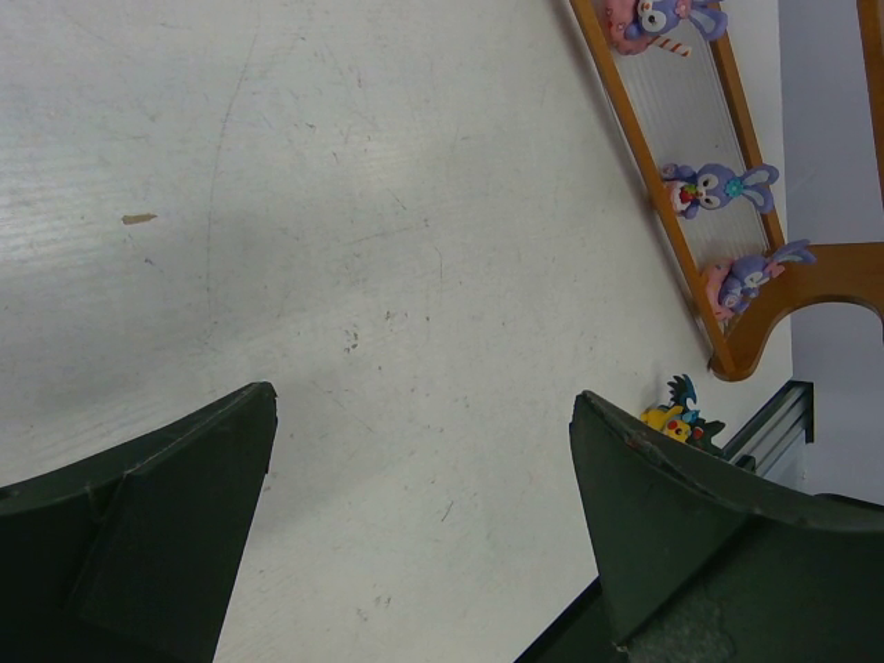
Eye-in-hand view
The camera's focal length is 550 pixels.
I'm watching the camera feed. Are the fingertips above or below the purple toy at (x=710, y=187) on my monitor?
Below.

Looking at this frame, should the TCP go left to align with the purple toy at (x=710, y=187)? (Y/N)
N.

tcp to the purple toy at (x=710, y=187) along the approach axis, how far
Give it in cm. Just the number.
28.8

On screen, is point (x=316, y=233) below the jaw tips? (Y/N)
N.

